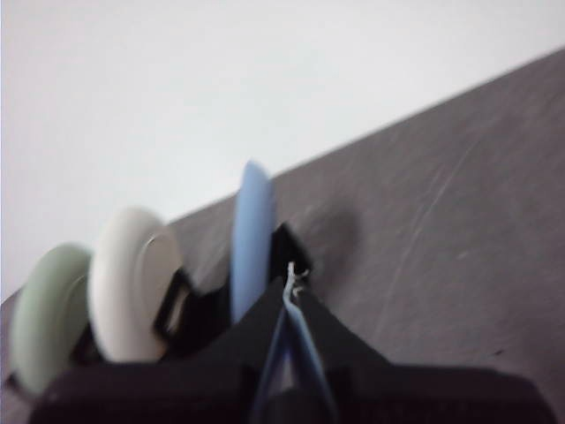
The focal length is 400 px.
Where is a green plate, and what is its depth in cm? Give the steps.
Position in the image: (48, 313)
Opposite edges: (33, 394), (67, 244)
Apparent span = √((67 − 33)² + (394 − 244)²) = 154 px
True span ≈ 17.8 cm
Depth = focal length × true span / apparent span = 400 × 17.8 / 154 = 46.2 cm
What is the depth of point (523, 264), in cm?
37.6
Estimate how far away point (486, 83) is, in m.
0.70
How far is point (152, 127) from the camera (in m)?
0.79
